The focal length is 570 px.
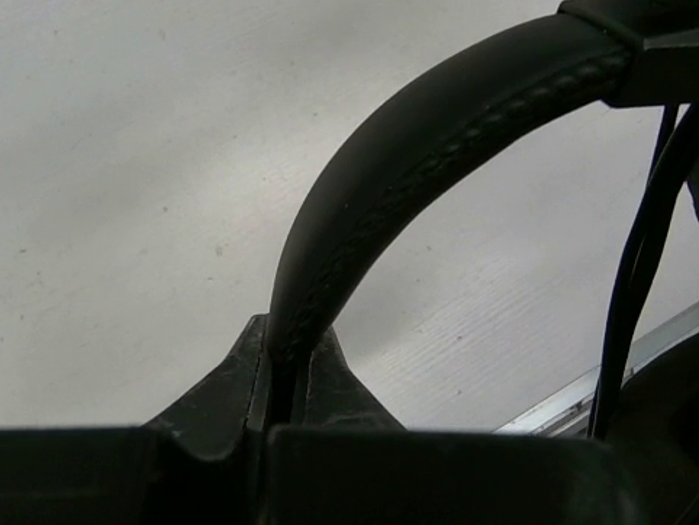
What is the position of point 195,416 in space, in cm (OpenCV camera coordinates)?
(-2.2, 2.2, 8.1)

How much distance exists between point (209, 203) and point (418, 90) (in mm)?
295

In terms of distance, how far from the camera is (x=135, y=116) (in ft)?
1.221

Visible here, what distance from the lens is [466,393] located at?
0.403 meters

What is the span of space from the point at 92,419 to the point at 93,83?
222mm

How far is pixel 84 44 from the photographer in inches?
14.50

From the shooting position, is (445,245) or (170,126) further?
(445,245)

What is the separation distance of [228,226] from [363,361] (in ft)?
0.425

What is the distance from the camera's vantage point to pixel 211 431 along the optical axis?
75 millimetres

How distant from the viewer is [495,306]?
0.409m

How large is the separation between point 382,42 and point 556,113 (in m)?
0.338

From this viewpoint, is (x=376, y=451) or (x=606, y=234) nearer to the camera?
(x=376, y=451)

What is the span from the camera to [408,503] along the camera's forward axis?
0.032 meters

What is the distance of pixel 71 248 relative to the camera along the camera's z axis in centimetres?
36.2

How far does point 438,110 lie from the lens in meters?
0.096

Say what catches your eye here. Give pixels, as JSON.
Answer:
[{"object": "thin cable", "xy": [633, 277]}, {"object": "stitched band", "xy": [444, 118]}]

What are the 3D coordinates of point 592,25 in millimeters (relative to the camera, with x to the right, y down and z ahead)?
(40, -39, 96)
